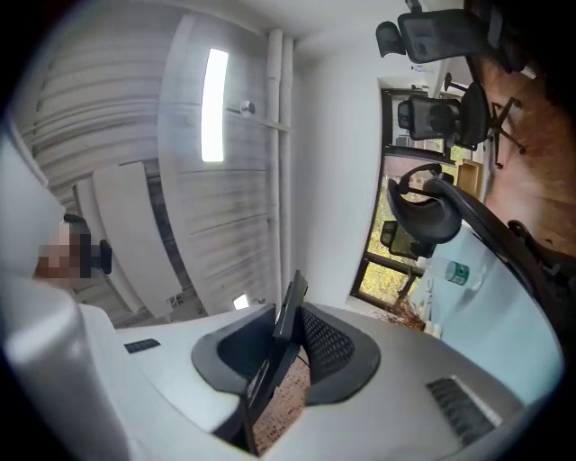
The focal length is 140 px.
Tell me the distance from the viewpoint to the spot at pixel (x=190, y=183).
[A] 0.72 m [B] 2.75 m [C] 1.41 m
C
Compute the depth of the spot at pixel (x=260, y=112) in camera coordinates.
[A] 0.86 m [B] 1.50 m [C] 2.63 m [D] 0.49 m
B
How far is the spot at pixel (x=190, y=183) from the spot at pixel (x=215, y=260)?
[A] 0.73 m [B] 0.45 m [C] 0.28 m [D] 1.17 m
D
